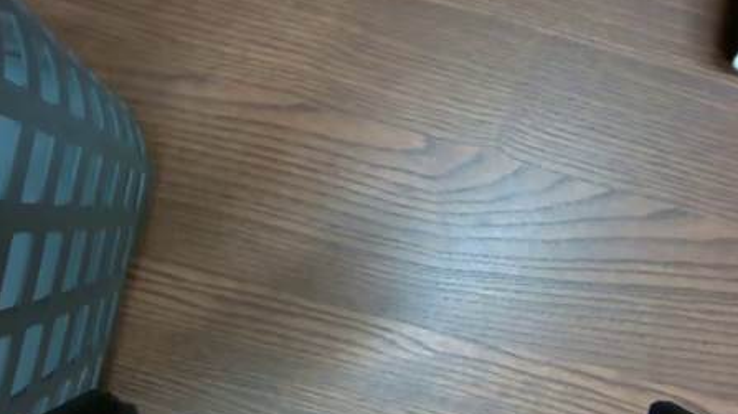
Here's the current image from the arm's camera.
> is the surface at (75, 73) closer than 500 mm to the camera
yes
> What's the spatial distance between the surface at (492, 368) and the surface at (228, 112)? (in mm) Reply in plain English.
approx 242 mm
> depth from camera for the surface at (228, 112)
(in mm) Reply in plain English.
I'd say 354 mm.
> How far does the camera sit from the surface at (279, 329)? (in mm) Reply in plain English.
Maybe 347 mm.
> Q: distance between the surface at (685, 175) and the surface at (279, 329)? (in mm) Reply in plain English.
roughly 293 mm
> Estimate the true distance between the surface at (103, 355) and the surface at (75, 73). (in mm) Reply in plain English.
Straight line: 167 mm.
